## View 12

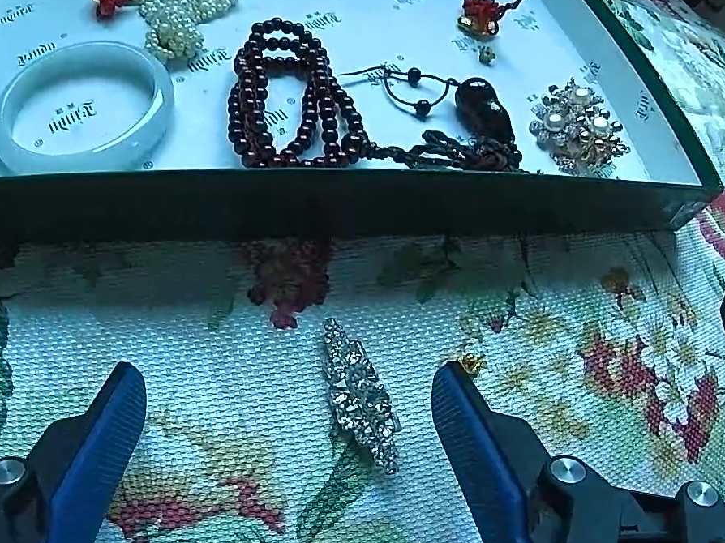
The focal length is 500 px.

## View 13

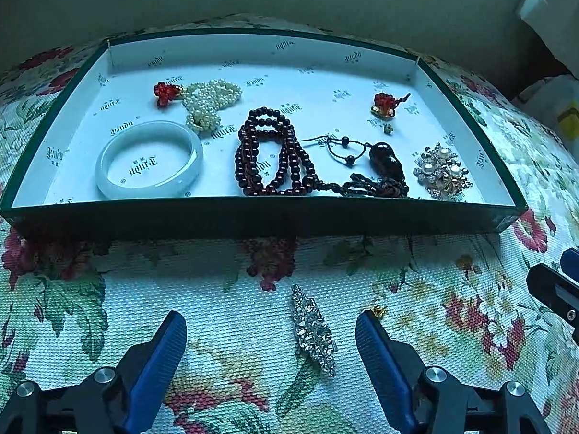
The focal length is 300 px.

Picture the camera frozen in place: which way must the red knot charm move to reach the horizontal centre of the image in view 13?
Left.
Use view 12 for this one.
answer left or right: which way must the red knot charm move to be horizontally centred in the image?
Left.
